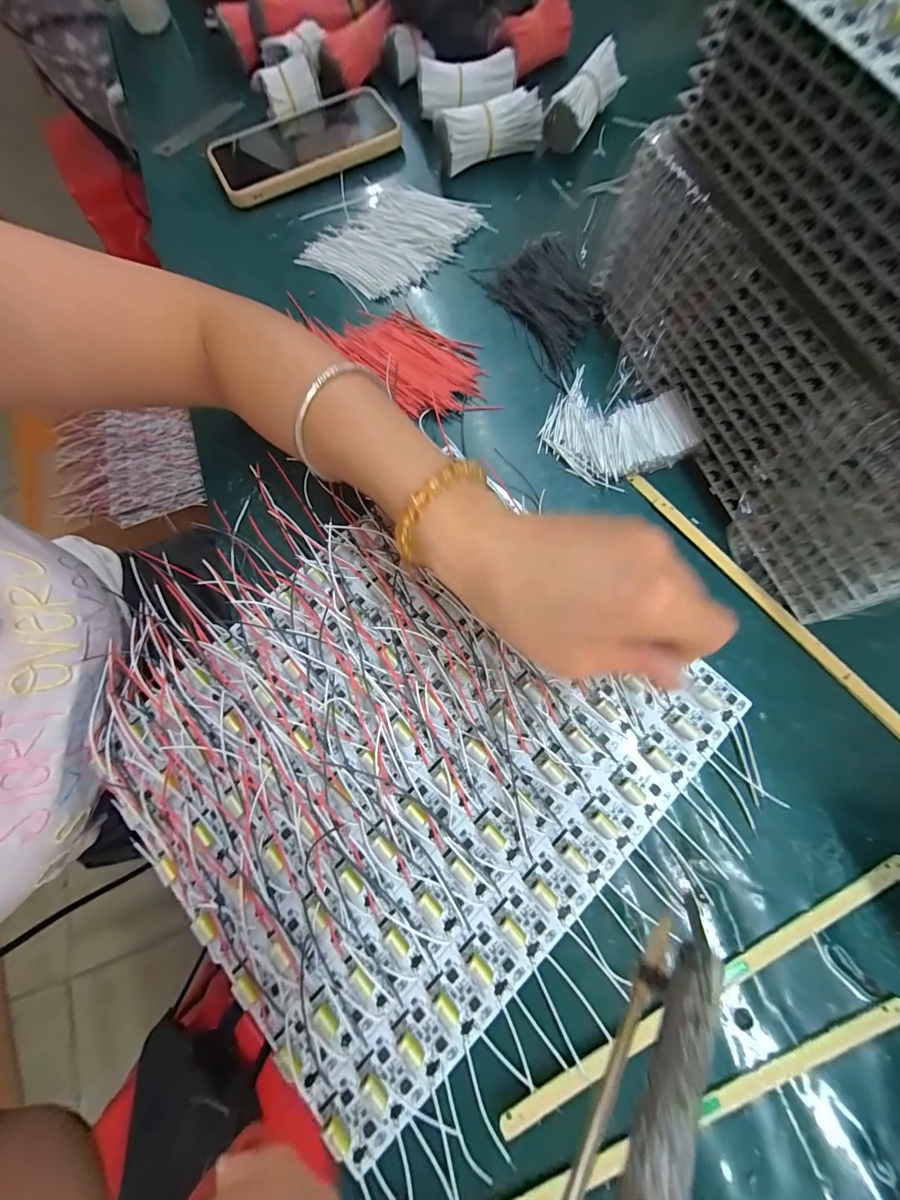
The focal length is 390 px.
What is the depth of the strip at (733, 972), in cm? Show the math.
Edges: (500, 1130), (899, 864)
Real span ≈ 22.9 cm
Span in pixels = √((899 - 500)² + (1130 - 864)²) = 480 px
Distance = focal length × real span / span in pixels = 390 × 22.9 / 480 = 18.6 cm
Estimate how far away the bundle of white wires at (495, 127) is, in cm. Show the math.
Edges: (437, 146), (543, 115)
Real span ≈ 9.5 cm
Span in pixels = √((543 - 437)² + (146 - 115)²) = 110 px
Distance = focal length × real span / span in pixels = 390 × 9.5 / 110 = 33.7 cm
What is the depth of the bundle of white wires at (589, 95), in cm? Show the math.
Edges: (616, 53), (545, 148)
Real span ≈ 10.6 cm
Span in pixels = √((616 - 545)² + (148 - 53)²) = 119 px
Distance = focal length × real span / span in pixels = 390 × 10.6 / 119 = 34.7 cm
